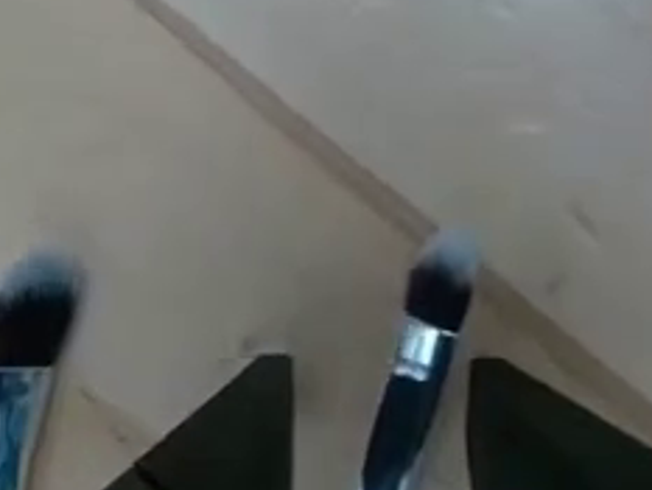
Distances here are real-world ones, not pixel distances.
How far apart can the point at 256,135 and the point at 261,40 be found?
0.034 ft

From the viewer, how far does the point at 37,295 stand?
10.2 cm

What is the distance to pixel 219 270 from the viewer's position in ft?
0.330

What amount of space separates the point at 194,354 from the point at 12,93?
1.40 inches

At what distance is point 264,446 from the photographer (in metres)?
0.081

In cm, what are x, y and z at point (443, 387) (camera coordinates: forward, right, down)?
(10.0, 1.3, 1.6)

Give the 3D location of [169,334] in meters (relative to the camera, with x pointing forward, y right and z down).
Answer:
(0.102, -0.018, 0.010)

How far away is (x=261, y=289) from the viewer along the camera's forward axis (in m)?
0.100

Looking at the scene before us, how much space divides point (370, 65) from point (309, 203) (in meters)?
0.016

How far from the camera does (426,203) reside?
98mm

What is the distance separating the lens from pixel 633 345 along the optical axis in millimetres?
98

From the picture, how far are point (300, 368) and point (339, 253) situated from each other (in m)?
0.014

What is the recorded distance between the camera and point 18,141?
101 mm

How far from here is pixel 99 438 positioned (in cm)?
10.3

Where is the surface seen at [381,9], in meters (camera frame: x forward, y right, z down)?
(0.096, 0.006, -0.025)

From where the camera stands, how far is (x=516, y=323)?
9.9 cm
